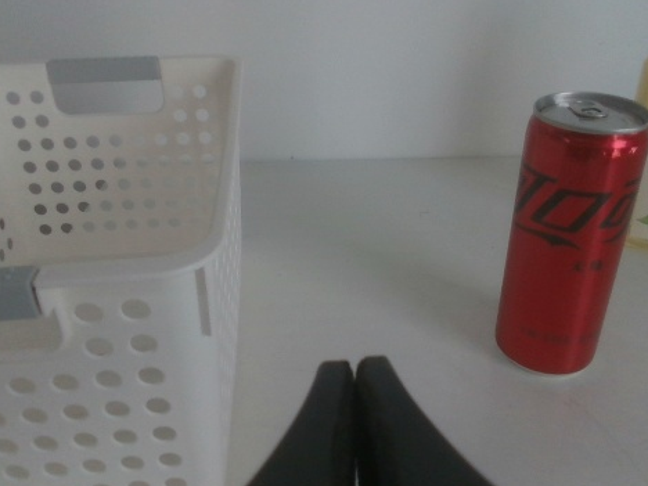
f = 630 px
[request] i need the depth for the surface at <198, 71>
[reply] Somewhere near 42.1cm.
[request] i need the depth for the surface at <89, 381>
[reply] Somewhere near 23.0cm.
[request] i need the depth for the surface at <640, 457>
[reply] Somewhere near 28.7cm.
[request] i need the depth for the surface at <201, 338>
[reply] Somewhere near 22.8cm.
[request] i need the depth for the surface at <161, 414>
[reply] Somewhere near 24.6cm.
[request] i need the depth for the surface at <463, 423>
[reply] Somewhere near 31.1cm.
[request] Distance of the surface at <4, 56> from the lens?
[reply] 58.2cm.
